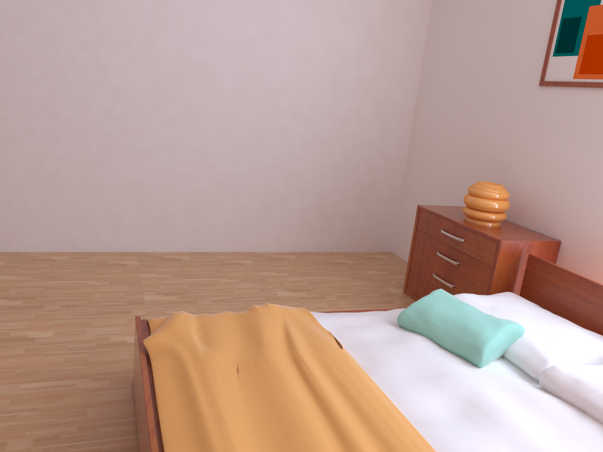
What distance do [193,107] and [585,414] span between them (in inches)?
116

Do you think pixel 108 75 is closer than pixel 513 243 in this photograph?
No

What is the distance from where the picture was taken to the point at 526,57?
3130mm

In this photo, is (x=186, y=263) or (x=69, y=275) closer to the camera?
(x=69, y=275)

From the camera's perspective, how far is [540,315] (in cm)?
240

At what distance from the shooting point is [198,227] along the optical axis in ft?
12.8

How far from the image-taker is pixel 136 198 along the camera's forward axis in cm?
370

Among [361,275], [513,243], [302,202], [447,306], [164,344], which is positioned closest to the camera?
[164,344]

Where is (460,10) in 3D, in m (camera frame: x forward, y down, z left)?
(3.72, -1.53, -1.13)

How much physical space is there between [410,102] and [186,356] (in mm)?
3107

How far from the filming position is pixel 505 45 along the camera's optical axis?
10.8 feet

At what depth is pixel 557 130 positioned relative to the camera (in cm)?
290

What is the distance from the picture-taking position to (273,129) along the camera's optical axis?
390cm

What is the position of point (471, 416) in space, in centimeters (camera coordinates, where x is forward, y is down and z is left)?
(167, 61, -54)

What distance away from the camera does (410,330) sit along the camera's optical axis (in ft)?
7.26

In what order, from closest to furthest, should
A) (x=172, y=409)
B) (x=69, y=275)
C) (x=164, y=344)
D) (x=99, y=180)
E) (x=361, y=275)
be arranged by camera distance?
(x=172, y=409) < (x=164, y=344) < (x=69, y=275) < (x=99, y=180) < (x=361, y=275)

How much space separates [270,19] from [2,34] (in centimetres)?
170

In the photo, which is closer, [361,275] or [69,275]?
[69,275]

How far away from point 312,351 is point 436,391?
0.45m

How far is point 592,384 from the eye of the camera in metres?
1.79

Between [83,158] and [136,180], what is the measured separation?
37cm

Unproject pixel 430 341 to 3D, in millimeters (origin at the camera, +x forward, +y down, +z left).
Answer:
(2131, 470, -525)

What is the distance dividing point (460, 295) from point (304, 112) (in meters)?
2.02
